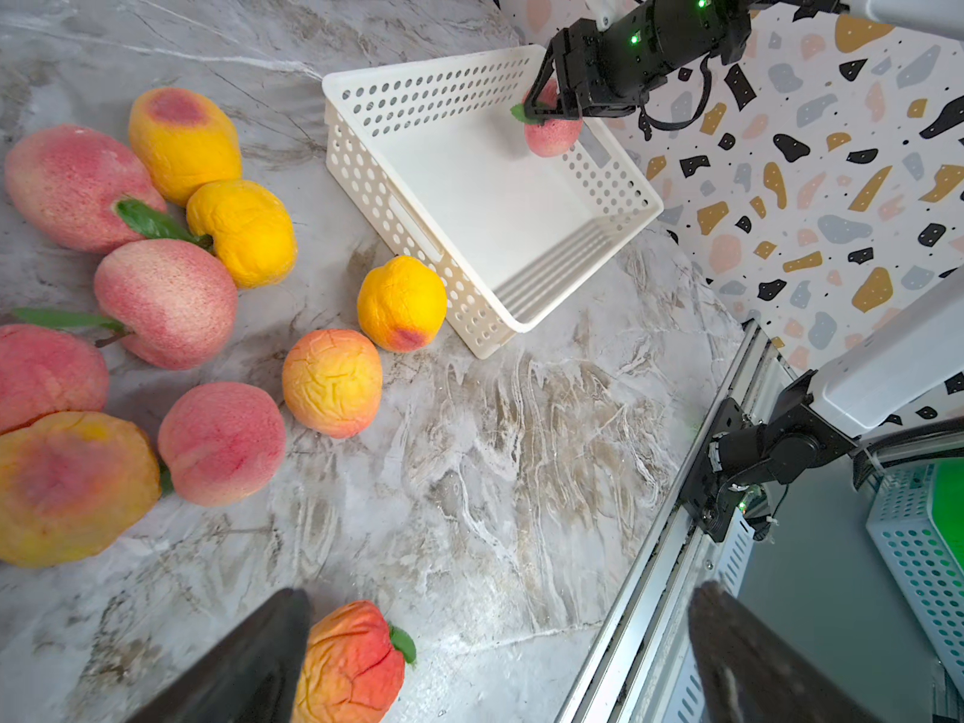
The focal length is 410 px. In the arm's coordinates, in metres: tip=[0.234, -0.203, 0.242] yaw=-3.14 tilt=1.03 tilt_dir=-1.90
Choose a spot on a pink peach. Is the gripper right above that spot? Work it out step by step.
Pink peach: pixel (222, 428)
Where the gripper would land: (349, 602)
Offset right in the picture: about -0.085 m
Offset up in the picture: about 0.078 m
Picture right, in the arm's axes = (cos(yaw), sin(yaw)) = (cos(-3.14), sin(-3.14)) = (-1.000, -0.002)
Picture up, in the arm's axes = (-sin(yaw), cos(yaw)) = (0.002, -1.000)
Move = offset right * picture right + offset up * picture up = -0.085 * (-1.000, -0.002) + 0.078 * (0.002, -1.000) = (0.085, -0.078) m
Target = tip + move = (0.234, -0.203) + (0.085, -0.078) = (0.319, -0.281) m
Distance to move = sqrt(0.085^2 + (-0.078)^2) = 0.115 m
Lined up (within 0.02 m)? 0.115 >= 0.02, so no
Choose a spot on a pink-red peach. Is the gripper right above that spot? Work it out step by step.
Pink-red peach: pixel (17, 372)
Where the gripper would land: (349, 602)
Offset right in the picture: about -0.175 m
Offset up in the picture: about 0.094 m
Picture right, in the arm's axes = (cos(yaw), sin(yaw)) = (cos(-3.14), sin(-3.14)) = (-1.000, -0.002)
Picture up, in the arm's axes = (-sin(yaw), cos(yaw)) = (0.002, -1.000)
Move = offset right * picture right + offset up * picture up = -0.175 * (-1.000, -0.002) + 0.094 * (0.002, -1.000) = (0.175, -0.094) m
Target = tip + move = (0.234, -0.203) + (0.175, -0.094) = (0.409, -0.297) m
Distance to move = sqrt(0.175^2 + (-0.094)^2) = 0.199 m
Lined up (within 0.02 m)? 0.199 >= 0.02, so no
